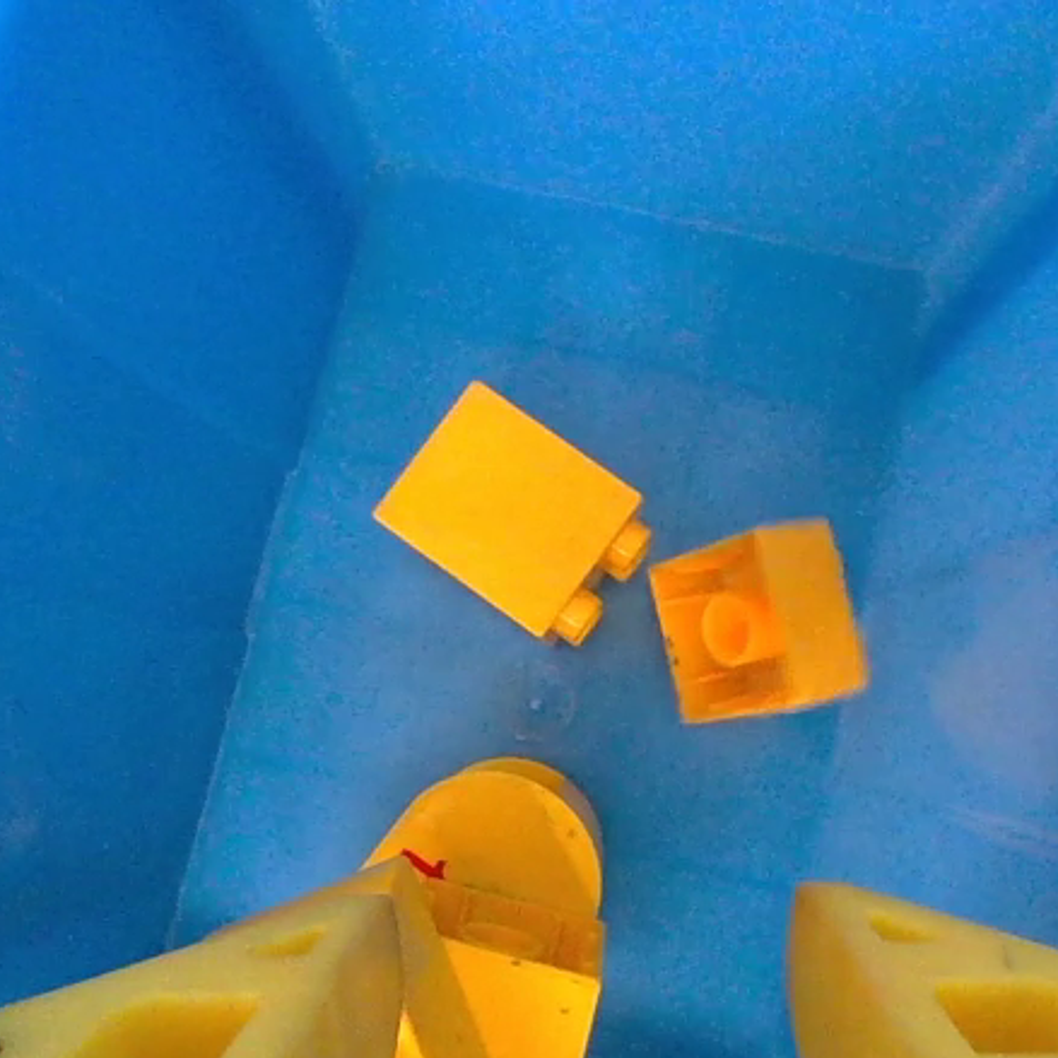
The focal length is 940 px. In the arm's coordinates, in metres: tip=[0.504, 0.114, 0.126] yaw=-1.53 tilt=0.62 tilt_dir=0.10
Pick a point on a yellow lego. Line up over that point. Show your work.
Yellow lego: at (500, 871)
Where the gripper would land: (611, 860)
Offset right in the image ≈ -0.018 m
Offset up in the image ≈ -0.001 m
Image right, in the arm's axes = (cos(yaw), sin(yaw)) = (cos(-1.53), sin(-1.53)) = (0.041, -0.999)
Image up, in the arm's axes = (-sin(yaw), cos(yaw)) = (0.999, 0.041)
Move = offset right × image right + offset up × image up = -0.018 × (0.041, -0.999) + (-0.001) × (0.999, 0.041) = (-0.002, 0.018) m
Target = tip + move = (0.504, 0.114) + (-0.002, 0.018) = (0.502, 0.132) m
Length of the move = √((-0.002)² + 0.018²) = 0.018 m
Already lined up (within 0.02 m)? 0.018 < 0.02, so yes
